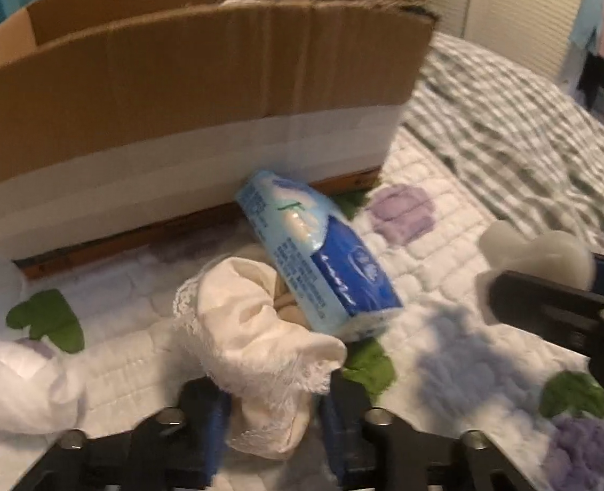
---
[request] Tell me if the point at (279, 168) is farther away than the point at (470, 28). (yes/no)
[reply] no
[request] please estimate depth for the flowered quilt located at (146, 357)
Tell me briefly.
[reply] About 5 in from the camera.
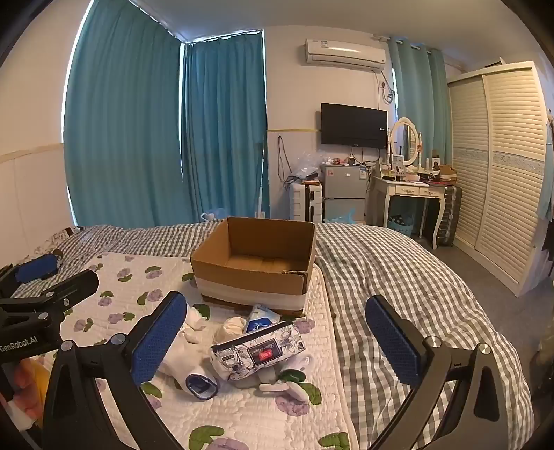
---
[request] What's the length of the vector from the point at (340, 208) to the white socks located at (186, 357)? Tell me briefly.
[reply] Approximately 72 in.
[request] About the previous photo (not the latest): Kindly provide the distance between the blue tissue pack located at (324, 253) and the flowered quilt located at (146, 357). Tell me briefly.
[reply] approx 3 in
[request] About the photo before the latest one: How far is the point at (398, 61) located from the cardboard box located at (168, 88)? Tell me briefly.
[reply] ~4 in
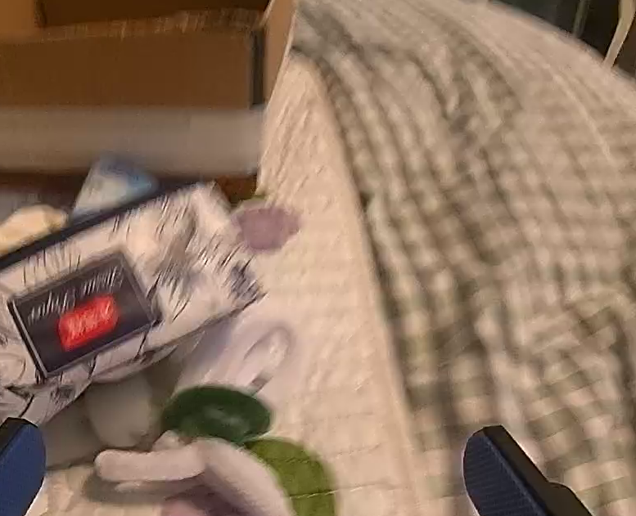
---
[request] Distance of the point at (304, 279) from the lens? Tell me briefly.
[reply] About 10 in from the camera.
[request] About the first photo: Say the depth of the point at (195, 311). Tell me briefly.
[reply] The camera is 4 in from the point at (195, 311).
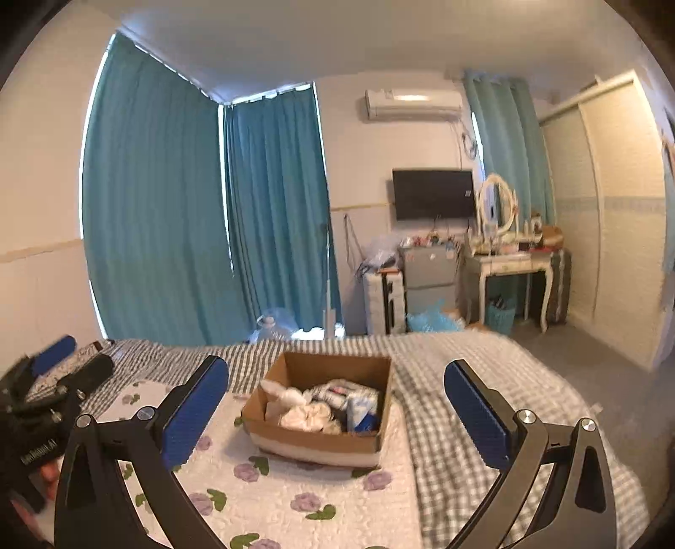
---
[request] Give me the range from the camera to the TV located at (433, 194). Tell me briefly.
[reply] The TV located at (433, 194) sits about 78 in away.
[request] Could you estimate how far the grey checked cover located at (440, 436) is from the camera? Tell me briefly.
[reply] That's 14 in.
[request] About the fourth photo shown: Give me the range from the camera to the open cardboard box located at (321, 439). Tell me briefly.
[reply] About 12 in from the camera.
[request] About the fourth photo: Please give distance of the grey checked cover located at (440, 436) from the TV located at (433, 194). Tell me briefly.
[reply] roughly 79 in
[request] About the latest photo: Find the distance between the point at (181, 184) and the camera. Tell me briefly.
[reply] Roughly 59 in.
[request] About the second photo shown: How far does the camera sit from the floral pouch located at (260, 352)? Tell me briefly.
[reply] Roughly 9 in from the viewpoint.
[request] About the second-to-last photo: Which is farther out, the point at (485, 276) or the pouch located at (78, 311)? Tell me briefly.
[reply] Probably the point at (485, 276).
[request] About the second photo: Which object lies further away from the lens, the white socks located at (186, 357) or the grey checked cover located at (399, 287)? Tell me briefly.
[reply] The grey checked cover is further away.
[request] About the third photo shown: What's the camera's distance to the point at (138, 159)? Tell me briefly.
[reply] 10 in from the camera.
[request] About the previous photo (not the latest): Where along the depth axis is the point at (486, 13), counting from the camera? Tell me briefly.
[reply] Its depth is about 20 in.
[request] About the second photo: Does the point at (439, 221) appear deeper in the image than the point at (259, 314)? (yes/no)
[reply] yes
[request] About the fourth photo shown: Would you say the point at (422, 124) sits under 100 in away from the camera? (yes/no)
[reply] yes
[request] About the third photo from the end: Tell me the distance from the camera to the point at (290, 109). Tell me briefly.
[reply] Somewhere near 79 in.
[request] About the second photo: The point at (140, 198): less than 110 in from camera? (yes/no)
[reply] yes
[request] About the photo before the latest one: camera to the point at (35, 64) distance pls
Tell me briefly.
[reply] I'd estimate 8 in.
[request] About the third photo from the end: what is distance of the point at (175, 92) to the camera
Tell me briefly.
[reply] It's roughly 71 in from the lens.
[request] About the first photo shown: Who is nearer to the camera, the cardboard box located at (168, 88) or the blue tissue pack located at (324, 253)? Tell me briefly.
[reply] The cardboard box is in front.
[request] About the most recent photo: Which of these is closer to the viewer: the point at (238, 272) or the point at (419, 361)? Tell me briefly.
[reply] Pretty sure it's the point at (419, 361).
